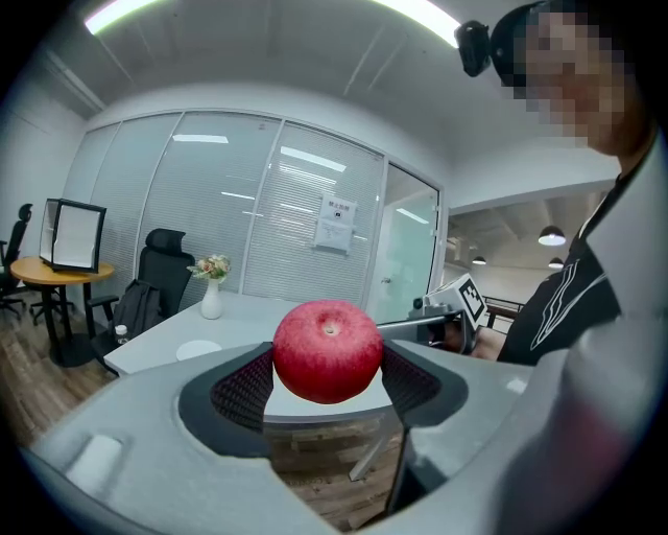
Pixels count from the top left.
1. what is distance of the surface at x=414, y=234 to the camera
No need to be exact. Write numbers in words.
one thousand eight hundred four millimetres
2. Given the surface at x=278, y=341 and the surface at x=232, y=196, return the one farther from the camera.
the surface at x=232, y=196
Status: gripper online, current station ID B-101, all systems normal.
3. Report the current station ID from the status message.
The current station ID is B-101.
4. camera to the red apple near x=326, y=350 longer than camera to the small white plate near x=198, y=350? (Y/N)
N
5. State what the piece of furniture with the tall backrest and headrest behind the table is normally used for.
Sitting on
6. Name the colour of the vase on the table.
White
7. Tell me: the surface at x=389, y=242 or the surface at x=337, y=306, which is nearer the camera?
the surface at x=337, y=306
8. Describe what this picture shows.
A gripper holds a red apple above a white table in an office, with a vase of flowers on the table and a person standing to the right.
